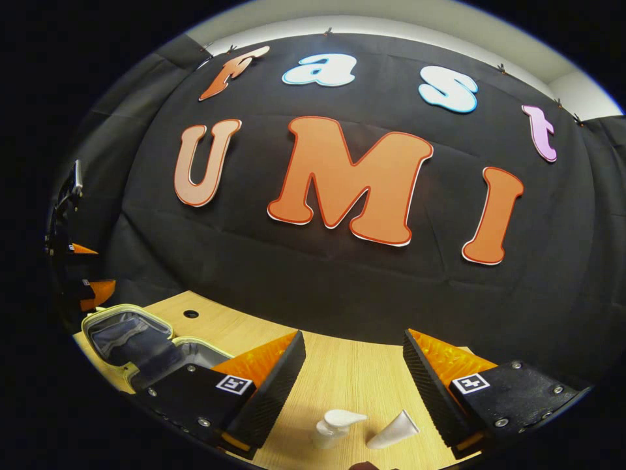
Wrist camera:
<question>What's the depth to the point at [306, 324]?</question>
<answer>approx. 60.2 cm</answer>
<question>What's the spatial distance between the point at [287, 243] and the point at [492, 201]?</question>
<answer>approx. 55.5 cm</answer>
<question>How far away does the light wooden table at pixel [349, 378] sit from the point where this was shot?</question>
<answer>approx. 41.2 cm</answer>
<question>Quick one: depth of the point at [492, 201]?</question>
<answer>approx. 39.3 cm</answer>
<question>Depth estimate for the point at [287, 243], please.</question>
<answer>approx. 53.6 cm</answer>
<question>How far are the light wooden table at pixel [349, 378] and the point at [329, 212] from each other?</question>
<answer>approx. 48.0 cm</answer>
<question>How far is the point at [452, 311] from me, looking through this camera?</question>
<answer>approx. 46.8 cm</answer>
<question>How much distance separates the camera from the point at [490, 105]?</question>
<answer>approx. 33.8 cm</answer>
